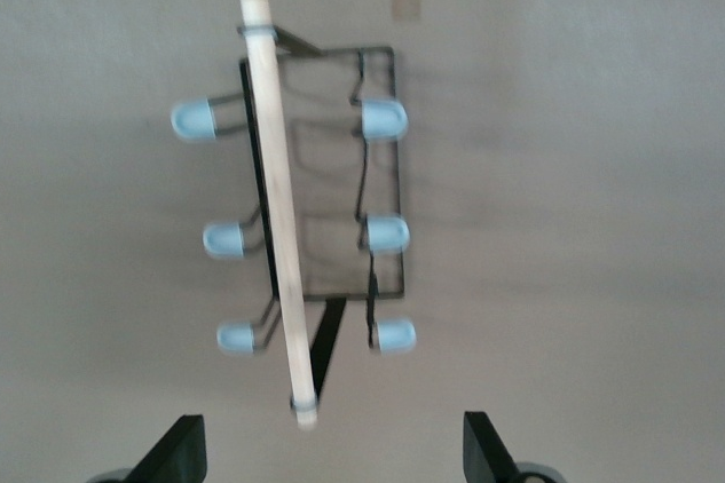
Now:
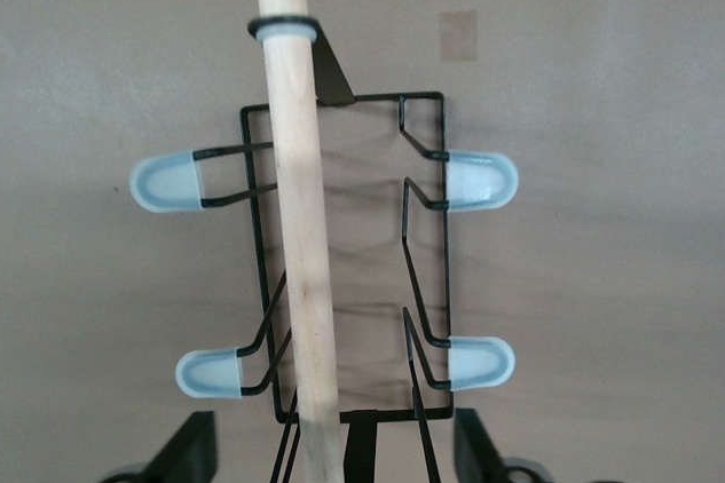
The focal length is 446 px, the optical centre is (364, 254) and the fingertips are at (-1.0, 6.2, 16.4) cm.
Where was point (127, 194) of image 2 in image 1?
[158, 127]
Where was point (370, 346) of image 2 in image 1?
[342, 244]
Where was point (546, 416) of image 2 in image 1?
[476, 298]
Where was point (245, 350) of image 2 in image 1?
[245, 224]
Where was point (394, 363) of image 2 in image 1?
[359, 257]
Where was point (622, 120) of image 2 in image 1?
[533, 69]
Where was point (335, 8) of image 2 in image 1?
out of view
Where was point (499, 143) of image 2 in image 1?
[439, 87]
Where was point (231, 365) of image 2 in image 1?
[236, 232]
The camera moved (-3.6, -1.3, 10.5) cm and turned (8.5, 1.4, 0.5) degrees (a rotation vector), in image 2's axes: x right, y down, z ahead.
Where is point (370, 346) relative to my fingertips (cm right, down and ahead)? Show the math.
Same point in image 1: (342, 244)
Lens distortion: small
Corrected for the turn = (342, 244) rotated by (-8.5, -1.4, -0.5) degrees = (331, 311)
Shift in x = 331 - 370 = -39 px
Pixels from centre = 331 - 364 = -33 px
Depth = (focal length * move right - pixels from centre * move ahead) / shift = (446 * (-3.6) - (-33) * 10.5) / (-39) = (-1605.6 - (-346.5)) / (-39) = -1259.1 / (-39) = 32.3 cm
Right of the camera = (x - centre x) * depth / focal length = (370 - 364) * 32.3 / 446 = 0.4 cm
Down from the camera = (y - centre y) * depth / focal length = (346 - 254) * 32.3 / 446 = 6.7 cm
Offset = (right, down, depth) - fingertips = (0.4, 6.7, 32.3) - (-1.0, 6.2, 16.4) = (1.4, 0.5, 15.9) cm
Between the fingers? no
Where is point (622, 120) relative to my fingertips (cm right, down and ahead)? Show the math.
Same point in image 1: (533, 69)
Lens distortion: small
Corrected for the turn = (533, 69) rotated by (-8.5, -1.4, -0.5) degrees = (512, 142)
Shift in x = 512 - 622 = -110 px
Pixels from centre = 512 - 364 = 148 px
Depth = (focal length * move right - pixels from centre * move ahead) / shift = (446 * (-3.6) - 148 * 10.5) / (-110) = (-1605.6 - 1554) / (-110) = -3159.6 / (-110) = 28.7 cm
Right of the camera ~ 16.8 cm
Down from the camera ~ -8.7 cm
Offset = (right, down, depth) - fingertips = (16.8, -8.7, 28.7) - (-1.0, 6.2, 16.4) = (17.8, -14.9, 12.3) cm
Between the fingers? no
